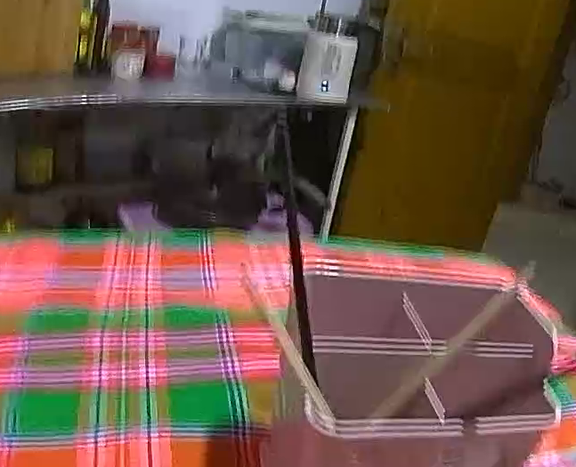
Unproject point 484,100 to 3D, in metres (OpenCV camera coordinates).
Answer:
(0.703, -0.528, 1.921)

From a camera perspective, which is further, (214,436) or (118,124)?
(118,124)

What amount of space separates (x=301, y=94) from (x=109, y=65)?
0.568 m

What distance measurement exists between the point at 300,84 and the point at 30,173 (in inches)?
31.38

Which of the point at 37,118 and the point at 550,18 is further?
the point at 550,18

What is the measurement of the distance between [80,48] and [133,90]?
34.5cm

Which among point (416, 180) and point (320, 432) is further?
point (416, 180)

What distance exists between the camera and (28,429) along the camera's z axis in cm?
32.6

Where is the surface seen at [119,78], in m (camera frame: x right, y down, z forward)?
(-0.461, -0.442, 1.421)

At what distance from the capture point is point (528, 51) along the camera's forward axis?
6.268 ft

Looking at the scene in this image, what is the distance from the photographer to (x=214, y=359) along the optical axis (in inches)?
16.37

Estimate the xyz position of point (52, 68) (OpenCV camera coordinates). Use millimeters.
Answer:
(-677, -508, 1433)

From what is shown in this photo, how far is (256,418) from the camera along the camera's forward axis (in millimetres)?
370

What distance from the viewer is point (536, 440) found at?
0.871 feet

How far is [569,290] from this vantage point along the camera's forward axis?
2.446 m

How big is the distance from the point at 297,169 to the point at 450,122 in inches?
22.37

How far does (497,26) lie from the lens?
178.0 centimetres

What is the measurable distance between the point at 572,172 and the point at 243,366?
4.043 metres

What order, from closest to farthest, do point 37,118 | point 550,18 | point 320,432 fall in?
point 320,432 → point 37,118 → point 550,18

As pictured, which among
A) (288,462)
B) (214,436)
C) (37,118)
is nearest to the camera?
(288,462)

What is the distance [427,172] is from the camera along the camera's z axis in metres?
1.942

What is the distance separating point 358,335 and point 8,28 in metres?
1.487

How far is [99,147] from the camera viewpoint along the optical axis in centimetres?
157.2
